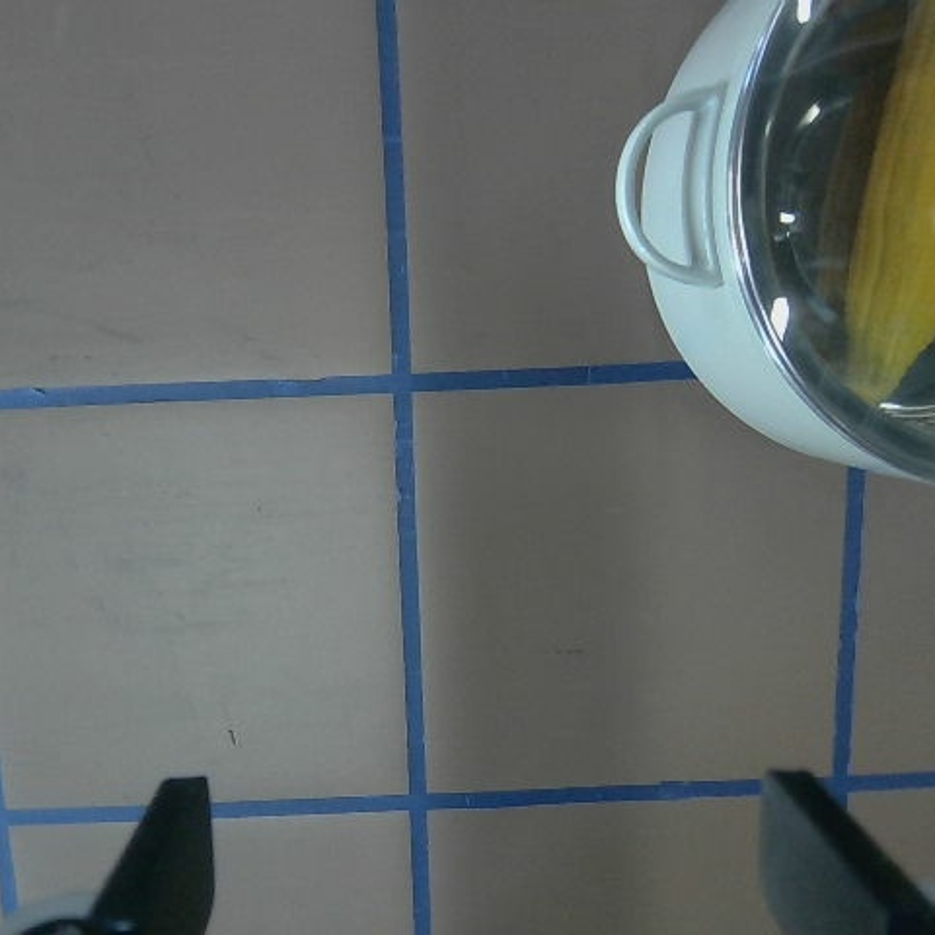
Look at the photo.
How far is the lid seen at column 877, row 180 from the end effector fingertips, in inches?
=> Approximately 13.6 inches
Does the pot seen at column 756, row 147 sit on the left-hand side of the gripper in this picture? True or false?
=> False
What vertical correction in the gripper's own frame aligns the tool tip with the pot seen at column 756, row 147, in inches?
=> 6.2 inches up
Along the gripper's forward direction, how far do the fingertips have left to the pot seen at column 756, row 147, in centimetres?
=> Approximately 18.5 centimetres
